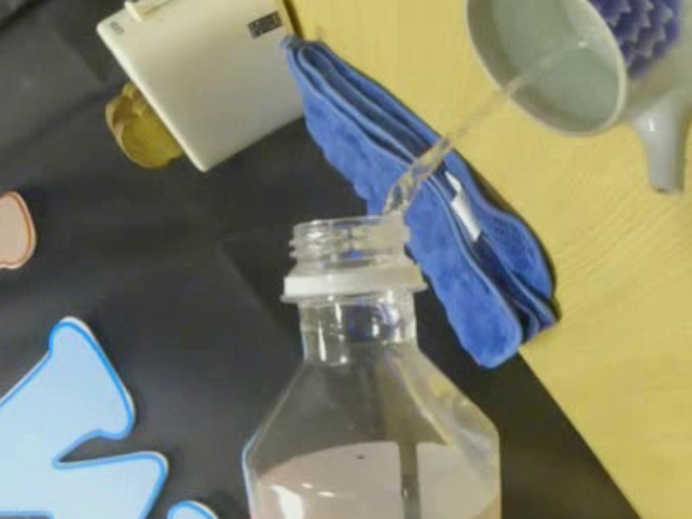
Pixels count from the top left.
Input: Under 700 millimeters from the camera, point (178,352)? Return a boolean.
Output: true
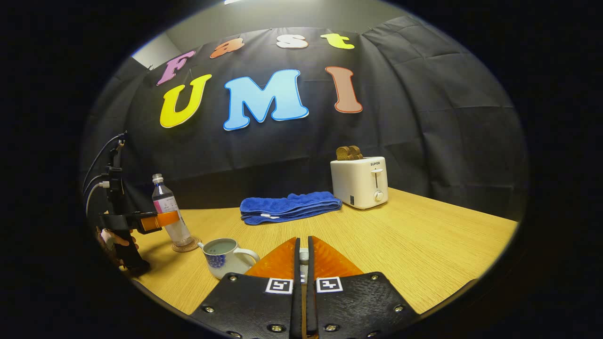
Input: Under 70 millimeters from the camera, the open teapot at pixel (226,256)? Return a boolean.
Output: false
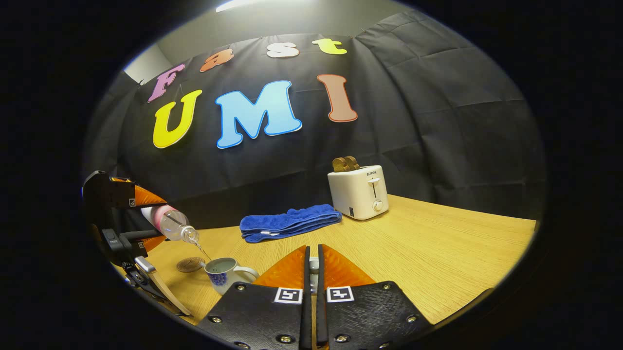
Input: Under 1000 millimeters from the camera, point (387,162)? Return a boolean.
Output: true
